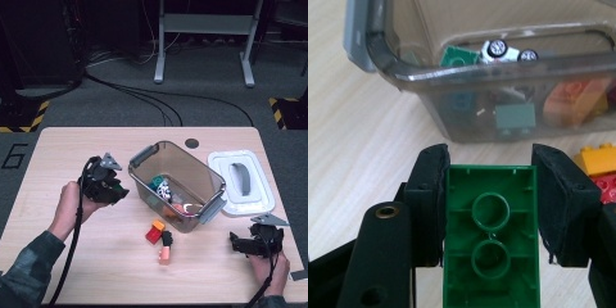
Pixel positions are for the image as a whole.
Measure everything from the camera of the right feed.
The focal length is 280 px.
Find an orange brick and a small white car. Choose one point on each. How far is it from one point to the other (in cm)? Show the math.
Orange brick: pixel (598, 158), depth ≈ 21.6 cm
Small white car: pixel (505, 50), depth ≈ 23.2 cm
Offset across the image ≈ 11.4 cm
Depth offset = 23.2 − 21.6 = 1.6 cm
Straight-line distance = √(offset across the image² + depth offset²) = √(11.4² + 1.6²) = 11.5 cm
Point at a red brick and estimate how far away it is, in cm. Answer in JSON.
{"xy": [614, 189], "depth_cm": 21.7}
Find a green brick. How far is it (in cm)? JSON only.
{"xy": [490, 231], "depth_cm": 8.4}
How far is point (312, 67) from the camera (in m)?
0.301
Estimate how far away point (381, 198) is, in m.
0.247
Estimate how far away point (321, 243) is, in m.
0.237
